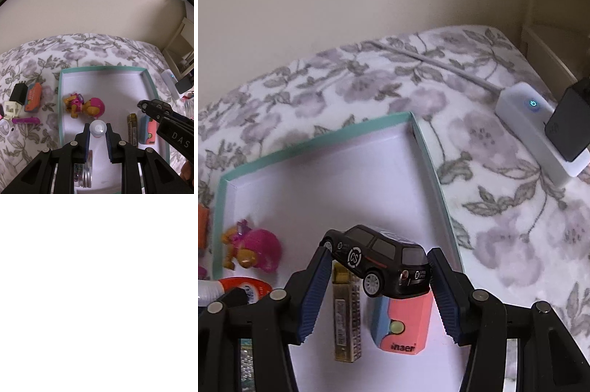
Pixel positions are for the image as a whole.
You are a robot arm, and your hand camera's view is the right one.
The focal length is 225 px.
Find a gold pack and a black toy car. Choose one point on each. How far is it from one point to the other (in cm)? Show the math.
Gold pack: at (347, 315), depth ≈ 14.7 cm
Black toy car: at (378, 260), depth ≈ 9.9 cm
Offset across the image ≈ 6.3 cm
Depth offset = 14.7 - 9.9 = 4.8 cm
Distance = √(offset across the image² + depth offset²) = √(6.3² + 4.8²) = 7.9 cm
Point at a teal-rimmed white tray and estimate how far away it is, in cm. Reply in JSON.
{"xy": [314, 144], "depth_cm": 21.6}
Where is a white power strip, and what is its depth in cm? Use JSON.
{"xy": [536, 126], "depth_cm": 16.8}
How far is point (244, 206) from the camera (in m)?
0.233
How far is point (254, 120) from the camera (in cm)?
29.2
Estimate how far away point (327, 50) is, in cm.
32.4
